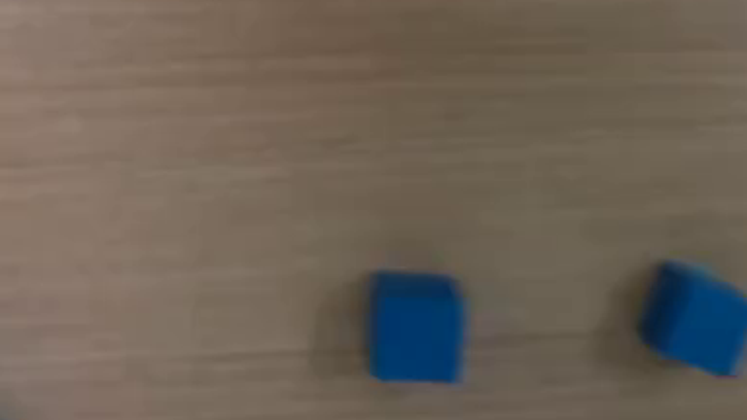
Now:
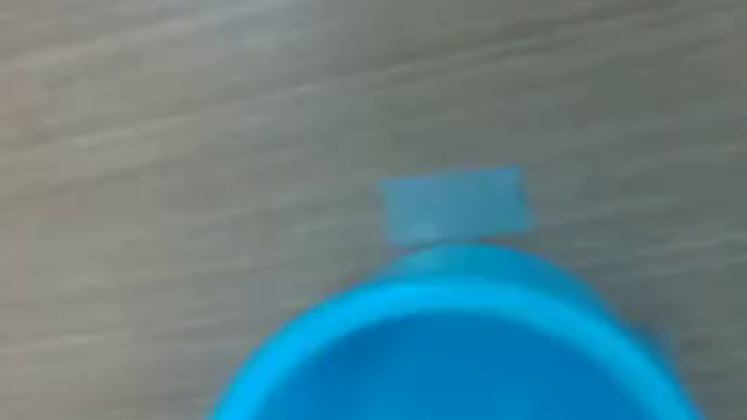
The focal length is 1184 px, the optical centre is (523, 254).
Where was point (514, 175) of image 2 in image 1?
out of view
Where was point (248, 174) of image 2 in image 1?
out of view
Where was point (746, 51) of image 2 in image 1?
[96, 211]
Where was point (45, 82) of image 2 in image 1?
out of view
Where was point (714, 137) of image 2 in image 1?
[66, 275]
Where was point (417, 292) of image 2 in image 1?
out of view
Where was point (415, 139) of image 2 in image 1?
out of view
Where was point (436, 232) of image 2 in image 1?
out of view
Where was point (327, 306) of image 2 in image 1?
out of view
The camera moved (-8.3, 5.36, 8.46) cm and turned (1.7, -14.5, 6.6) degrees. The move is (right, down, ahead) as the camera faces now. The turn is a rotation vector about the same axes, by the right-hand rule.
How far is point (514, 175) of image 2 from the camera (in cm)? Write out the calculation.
Same point in image 1: out of view, so can't triangulate
Depth by eye ~ 27.9 cm
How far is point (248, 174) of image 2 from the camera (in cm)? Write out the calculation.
Same point in image 1: out of view, so can't triangulate
Depth by eye ~ 28.1 cm
